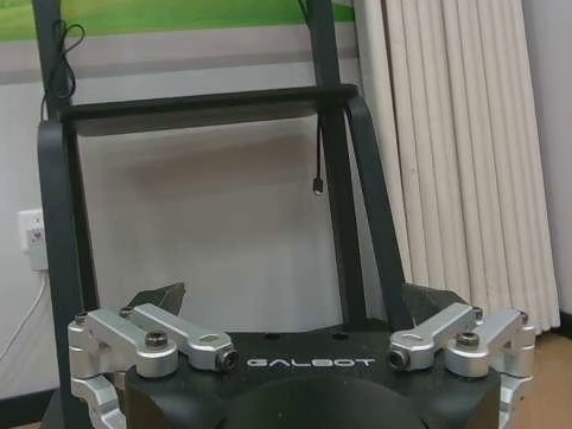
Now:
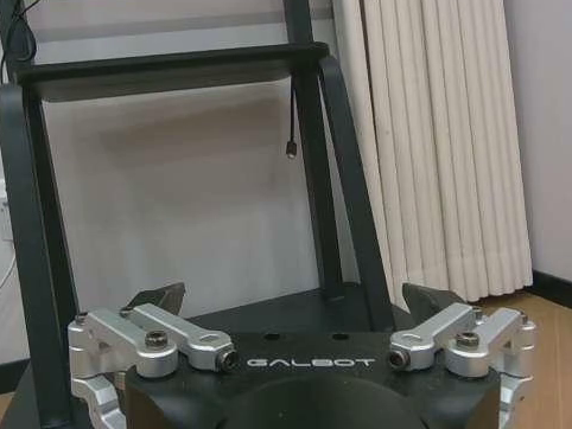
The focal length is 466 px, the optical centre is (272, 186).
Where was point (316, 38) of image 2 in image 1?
[343, 77]
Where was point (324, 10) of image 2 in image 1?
[350, 49]
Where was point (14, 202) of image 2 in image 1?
[51, 230]
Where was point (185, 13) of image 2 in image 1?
[216, 52]
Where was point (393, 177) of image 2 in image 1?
[418, 214]
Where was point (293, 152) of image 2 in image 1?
[320, 189]
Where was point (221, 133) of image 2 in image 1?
[247, 167]
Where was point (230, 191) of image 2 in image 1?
[255, 225]
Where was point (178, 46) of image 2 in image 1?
[208, 83]
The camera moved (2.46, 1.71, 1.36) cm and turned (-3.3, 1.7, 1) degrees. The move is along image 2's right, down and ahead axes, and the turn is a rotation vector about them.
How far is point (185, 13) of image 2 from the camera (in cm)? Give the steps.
Match in image 1: (216, 52)
Lens distortion: small
Without the rotation = (216, 52) rotated by (3.3, -1.7, -1) degrees = (198, 23)
Parallax in x = 198 - 185 = 13 px
Pixels from centre = 198 - 272 = -74 px
Depth = (focal length * move right - pixels from centre * move ahead) / parallax = (466 * 2.46 - (-74) * 1.36) / 13 = (1146.36 - (-100.64)) / 13 = 1247 / 13 = 95.9 cm
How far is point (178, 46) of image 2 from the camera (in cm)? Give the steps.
Match in image 1: (208, 83)
Lens distortion: small
Without the rotation = (208, 83) rotated by (3.3, -1.7, -1) degrees = (191, 55)
Parallax in x = 191 - 178 = 13 px
Pixels from centre = 191 - 272 = -81 px
Depth = (focal length * move right - pixels from centre * move ahead) / parallax = (466 * 2.46 - (-81) * 1.36) / 13 = (1146.36 - (-110.16)) / 13 = 1256.52 / 13 = 96.7 cm
